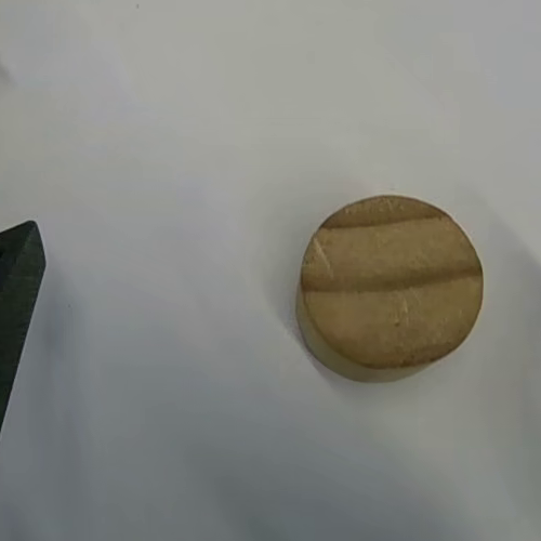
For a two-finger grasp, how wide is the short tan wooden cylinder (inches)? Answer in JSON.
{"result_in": 1.3}
